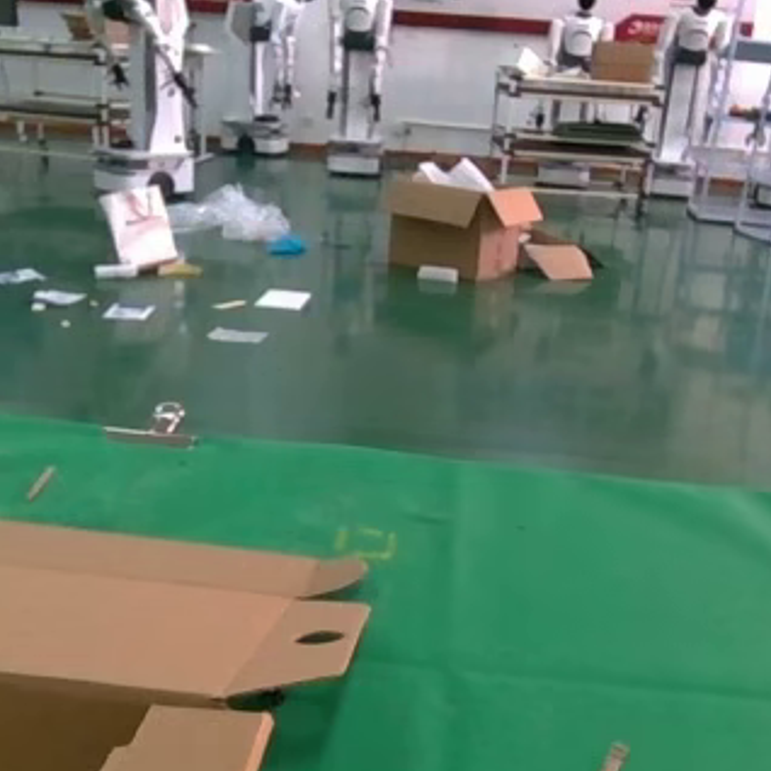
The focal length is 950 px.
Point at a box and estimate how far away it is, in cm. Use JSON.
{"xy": [454, 229], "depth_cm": 407.3}
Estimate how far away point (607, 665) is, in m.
0.524
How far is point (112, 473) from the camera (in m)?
0.702
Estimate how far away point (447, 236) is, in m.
4.103
